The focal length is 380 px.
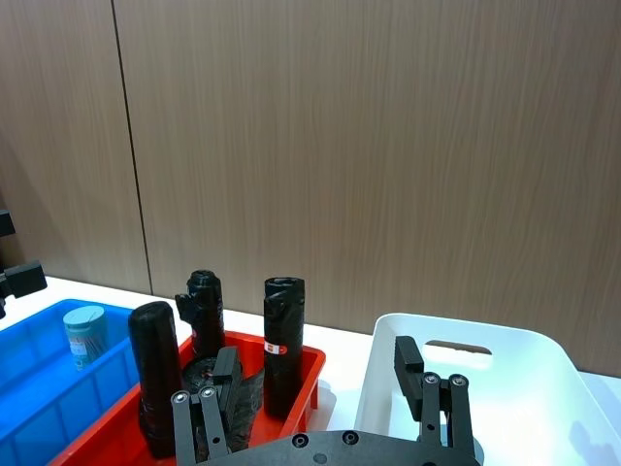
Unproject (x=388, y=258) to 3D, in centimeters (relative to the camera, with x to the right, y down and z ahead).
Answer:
(12.1, 3.8, 58.1)

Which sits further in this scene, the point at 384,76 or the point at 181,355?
the point at 384,76

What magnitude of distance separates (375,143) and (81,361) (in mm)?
498

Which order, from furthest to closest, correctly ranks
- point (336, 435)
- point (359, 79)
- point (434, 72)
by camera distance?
point (359, 79)
point (434, 72)
point (336, 435)

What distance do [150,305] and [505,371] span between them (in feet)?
1.304

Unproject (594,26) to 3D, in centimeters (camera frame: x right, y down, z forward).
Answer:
(31.8, -23.1, 42.3)

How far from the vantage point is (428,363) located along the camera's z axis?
464mm

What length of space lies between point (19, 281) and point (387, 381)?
0.400 metres

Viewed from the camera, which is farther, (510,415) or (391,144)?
(391,144)

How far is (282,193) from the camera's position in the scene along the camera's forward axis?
603mm

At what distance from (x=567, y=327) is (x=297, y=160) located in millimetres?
451

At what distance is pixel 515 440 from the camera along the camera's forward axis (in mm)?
414

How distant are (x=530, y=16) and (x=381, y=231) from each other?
1.045 ft

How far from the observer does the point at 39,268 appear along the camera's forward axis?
233mm

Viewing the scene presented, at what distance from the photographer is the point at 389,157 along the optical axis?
53.6 centimetres

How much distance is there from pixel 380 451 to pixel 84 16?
756 mm

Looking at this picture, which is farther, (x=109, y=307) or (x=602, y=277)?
(x=109, y=307)

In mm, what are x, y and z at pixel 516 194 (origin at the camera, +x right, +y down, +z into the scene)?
(273, -51, 498)

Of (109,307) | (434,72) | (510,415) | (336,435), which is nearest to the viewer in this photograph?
(336,435)

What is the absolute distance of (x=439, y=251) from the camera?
0.553m

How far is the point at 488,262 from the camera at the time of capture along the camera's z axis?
0.535 m

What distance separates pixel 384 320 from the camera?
45.3 centimetres

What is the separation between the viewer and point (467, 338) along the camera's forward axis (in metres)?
0.443
